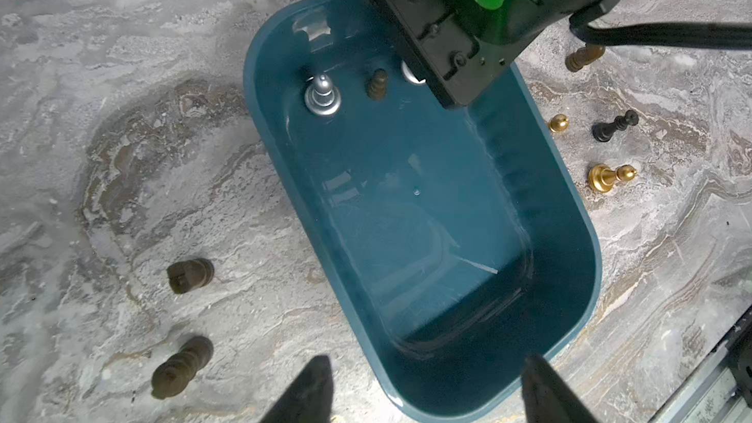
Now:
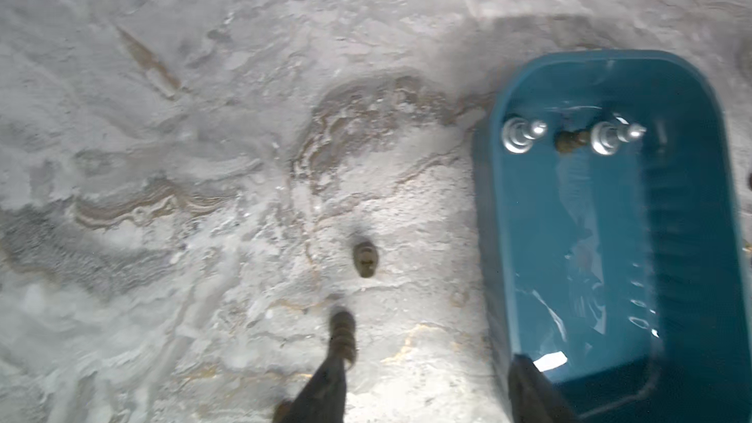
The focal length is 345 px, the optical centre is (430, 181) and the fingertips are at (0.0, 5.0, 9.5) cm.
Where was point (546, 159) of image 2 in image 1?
[362, 109]
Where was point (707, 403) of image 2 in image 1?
[569, 268]
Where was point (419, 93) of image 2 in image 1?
[207, 92]
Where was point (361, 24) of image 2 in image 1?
[116, 44]
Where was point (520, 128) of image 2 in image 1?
[316, 88]
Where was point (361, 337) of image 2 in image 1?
[223, 353]
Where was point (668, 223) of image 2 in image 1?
[493, 125]
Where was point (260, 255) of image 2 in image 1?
[73, 319]
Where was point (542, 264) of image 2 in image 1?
[393, 208]
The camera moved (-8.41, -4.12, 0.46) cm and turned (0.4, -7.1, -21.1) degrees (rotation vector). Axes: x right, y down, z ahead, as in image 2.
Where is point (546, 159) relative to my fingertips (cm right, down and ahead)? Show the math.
In image 1: (362, 109)
Lens distortion: small
Without the rotation = (362, 109) rotated by (-0.4, 7.1, 21.1) degrees = (434, 101)
Disparity in x = 434 − 546 = -112 px
Pixels from centre = 434 − 430 = 4 px
Depth = (focal length × move right − pixels from centre × move ahead) / disparity = (345 × (-8.41) − 4 × 0.46) / (-112) = (-2901.45 − 1.84) / (-112) = -2903.29 / (-112) = 25.9 cm
Right of the camera ≈ 8.7 cm
Down from the camera ≈ -1.5 cm
Offset = (right, down, depth) − fingertips = (8.7, -1.5, 25.9) − (0.0, 5.0, 9.5) = (8.7, -6.5, 16.4) cm
Is that point where the fingertips would close? no
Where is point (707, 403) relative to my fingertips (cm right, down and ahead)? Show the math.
In image 1: (569, 268)
Lens distortion: small
Without the rotation = (569, 268) rotated by (-0.4, 7.1, 21.1) degrees = (576, 330)
Disparity in x = 576 − 707 = -131 px
Pixels from centre = 576 − 430 = 146 px
Depth = (focal length × move right − pixels from centre × move ahead) / disparity = (345 × (-8.41) − 146 × 0.46) / (-131) = (-2901.45 − 67.16) / (-131) = -2968.61 / (-131) = 22.7 cm
Right of the camera ≈ 18.3 cm
Down from the camera ≈ 13.7 cm
Offset = (right, down, depth) − fingertips = (18.3, 13.7, 22.7) − (0.0, 5.0, 9.5) = (18.3, 8.7, 13.2) cm
Is that point where the fingertips would close? no
